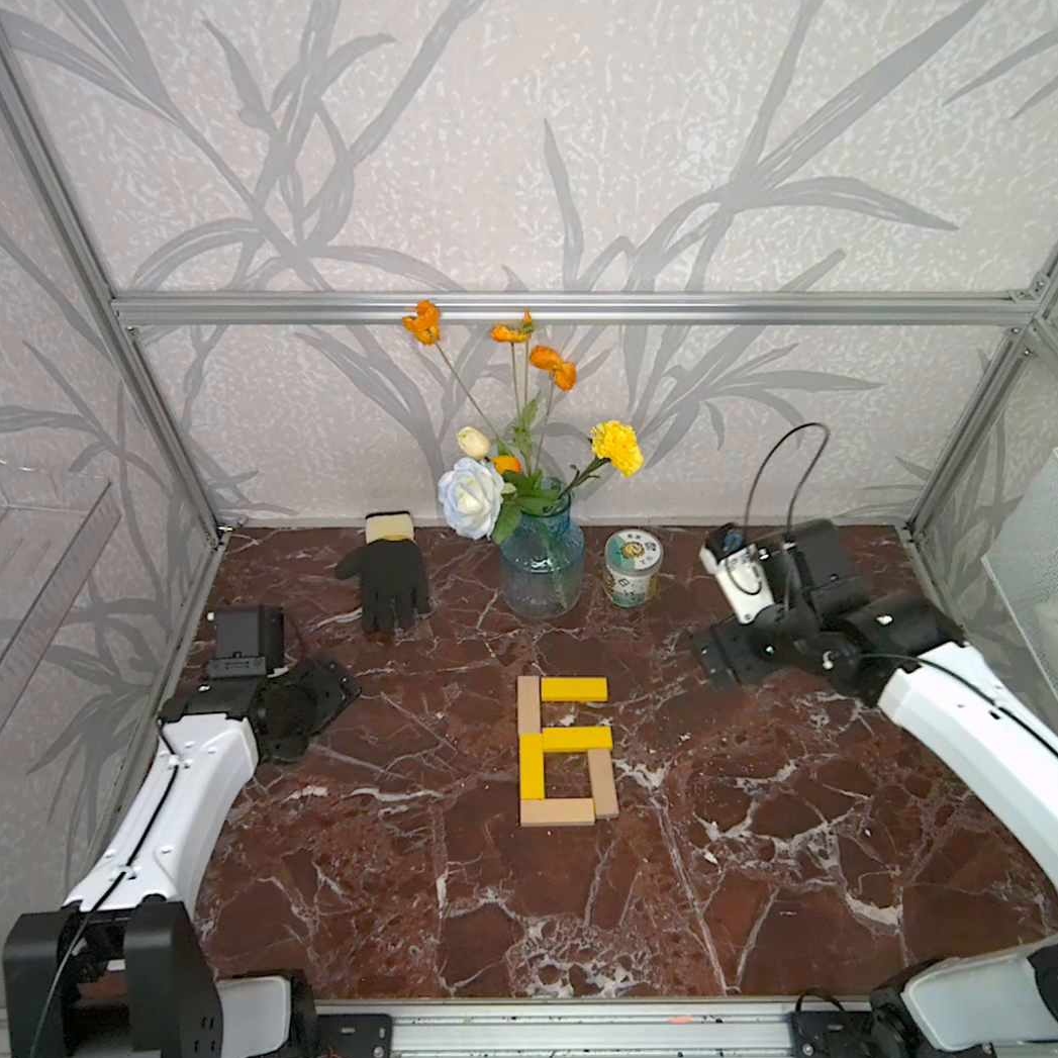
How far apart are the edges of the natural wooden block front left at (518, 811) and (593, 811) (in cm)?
9.2
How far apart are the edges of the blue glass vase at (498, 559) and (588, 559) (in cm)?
12.7
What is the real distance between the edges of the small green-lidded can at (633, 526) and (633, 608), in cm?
12.2
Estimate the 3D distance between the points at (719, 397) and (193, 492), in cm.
83.6
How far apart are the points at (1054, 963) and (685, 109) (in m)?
0.847
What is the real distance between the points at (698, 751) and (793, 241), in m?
0.655
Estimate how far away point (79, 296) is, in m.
0.923
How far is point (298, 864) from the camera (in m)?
0.881
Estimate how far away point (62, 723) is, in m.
0.905
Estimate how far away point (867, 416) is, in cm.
112.5
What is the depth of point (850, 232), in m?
0.915
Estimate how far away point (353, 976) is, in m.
0.801
